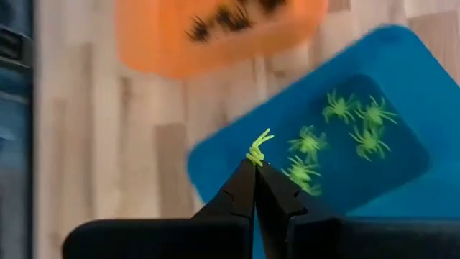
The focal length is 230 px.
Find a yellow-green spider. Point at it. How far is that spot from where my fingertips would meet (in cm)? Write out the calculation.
Where the fingertips would meet: at (257, 168), depth ≈ 10.9 cm
Yellow-green spider: at (374, 114), depth ≈ 21.0 cm
Ahead = object depth − fingertip depth = 21.0 − 10.9 = 10.1 cm
Right of the fingertips ≈ 11.7 cm
Down from the fingertips ≈ -3.2 cm
Distance = √(ahead² + right² + down²) = √(10.1² + 11.7² + (-3.2)²) = 15.8 cm
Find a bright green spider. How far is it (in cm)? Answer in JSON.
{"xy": [371, 144], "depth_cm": 20.9}
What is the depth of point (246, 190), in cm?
7.4
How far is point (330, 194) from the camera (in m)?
0.21
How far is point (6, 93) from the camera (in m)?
0.30
